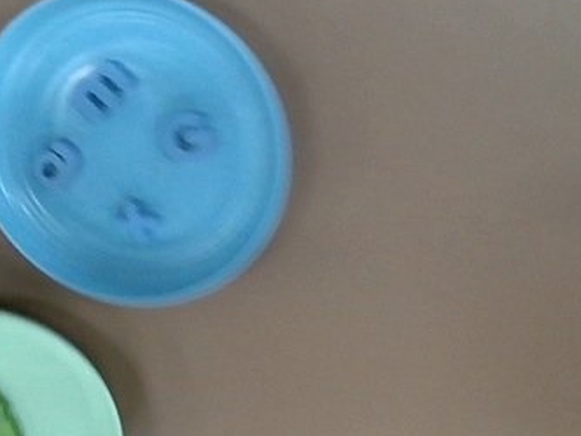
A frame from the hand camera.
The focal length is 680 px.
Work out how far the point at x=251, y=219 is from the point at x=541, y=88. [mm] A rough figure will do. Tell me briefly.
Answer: Approximately 191 millimetres.
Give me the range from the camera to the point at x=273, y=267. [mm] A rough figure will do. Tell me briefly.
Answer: 456 millimetres or so.
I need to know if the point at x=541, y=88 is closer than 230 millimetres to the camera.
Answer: No
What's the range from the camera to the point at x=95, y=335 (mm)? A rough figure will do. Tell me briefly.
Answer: I'd say 481 millimetres.
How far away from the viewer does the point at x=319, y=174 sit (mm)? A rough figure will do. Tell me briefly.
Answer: Estimated at 434 millimetres.
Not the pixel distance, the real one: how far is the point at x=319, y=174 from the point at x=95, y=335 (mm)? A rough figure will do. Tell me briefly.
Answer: Straight line: 200 millimetres.
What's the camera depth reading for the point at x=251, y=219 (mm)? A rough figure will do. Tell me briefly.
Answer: 431 millimetres or so.
